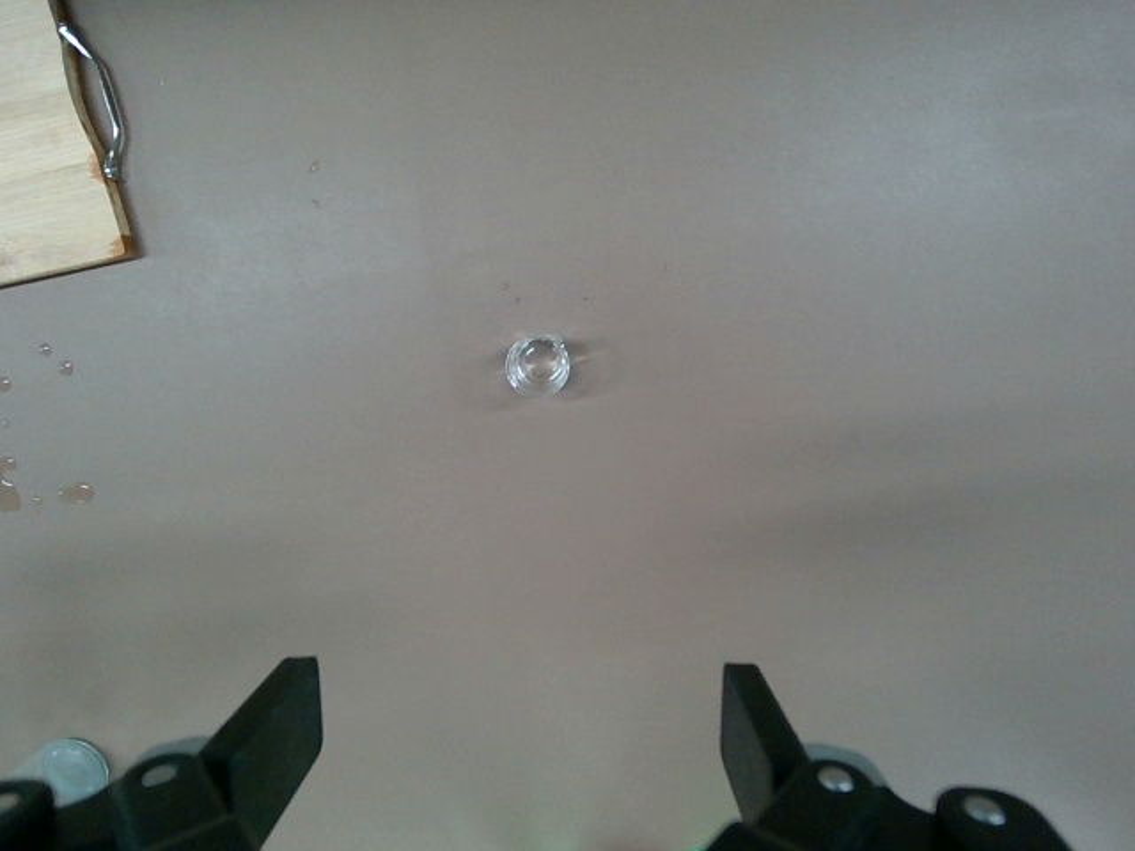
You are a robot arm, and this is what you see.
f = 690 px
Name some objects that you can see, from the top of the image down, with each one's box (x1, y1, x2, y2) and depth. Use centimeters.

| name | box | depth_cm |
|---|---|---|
| wooden tray | [0, 0, 133, 287] | 54.3 |
| clear glass cup | [505, 333, 571, 397] | 57.6 |
| clear glass cup | [11, 738, 110, 807] | 62.7 |

